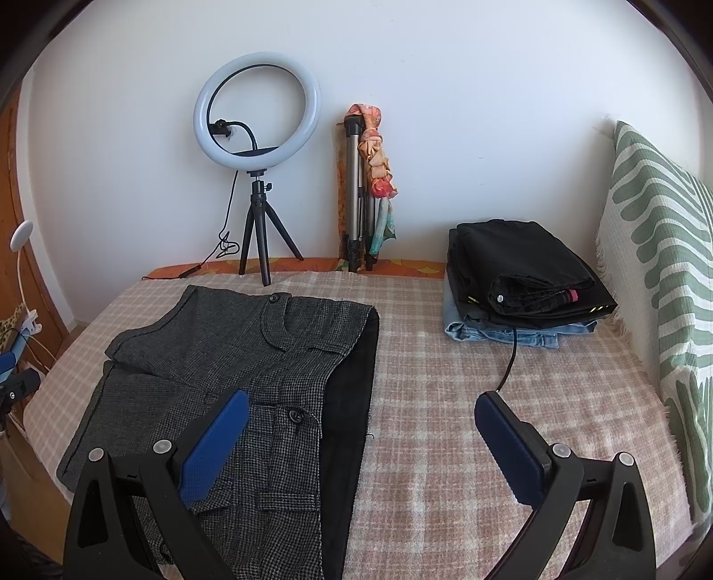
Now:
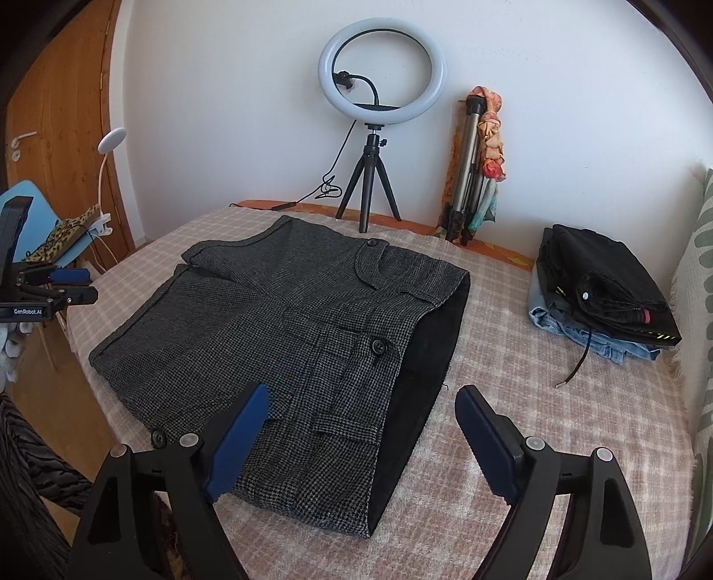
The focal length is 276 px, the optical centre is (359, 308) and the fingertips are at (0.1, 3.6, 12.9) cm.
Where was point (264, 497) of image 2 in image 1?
[236, 579]
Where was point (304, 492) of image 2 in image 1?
[265, 569]
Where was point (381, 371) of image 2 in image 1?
[304, 439]
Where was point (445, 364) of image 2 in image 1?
[364, 413]
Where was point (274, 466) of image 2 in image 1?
[235, 551]
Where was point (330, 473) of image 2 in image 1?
[283, 546]
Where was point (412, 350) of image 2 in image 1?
[327, 410]
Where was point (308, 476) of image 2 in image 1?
[265, 554]
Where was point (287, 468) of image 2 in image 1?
[247, 549]
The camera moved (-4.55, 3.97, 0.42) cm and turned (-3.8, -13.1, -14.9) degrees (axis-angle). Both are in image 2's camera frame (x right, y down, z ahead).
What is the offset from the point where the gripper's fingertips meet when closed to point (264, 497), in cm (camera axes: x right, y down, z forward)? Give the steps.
In image 1: (236, 579)
Lens distortion: too large to triangulate
Depth: about 13.6 cm
Right of the camera: about -6.0 cm
Down from the camera: about 11.9 cm
From the fingertips = (right, down, depth) - fingertips = (-6.0, 11.9, 13.6) - (0.1, 3.6, 12.9) = (-6.1, 8.3, 0.7) cm
Would closing now pinch that exact spot? no
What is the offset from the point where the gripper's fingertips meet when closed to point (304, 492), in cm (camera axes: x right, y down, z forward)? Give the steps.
In image 1: (265, 569)
Lens distortion: too large to triangulate
Depth: about 14.1 cm
Right of the camera: about -3.5 cm
Down from the camera: about 11.4 cm
From the fingertips = (right, down, depth) - fingertips = (-3.5, 11.4, 14.1) - (0.1, 3.6, 12.9) = (-3.6, 7.8, 1.2) cm
Would closing now pinch that exact spot? no
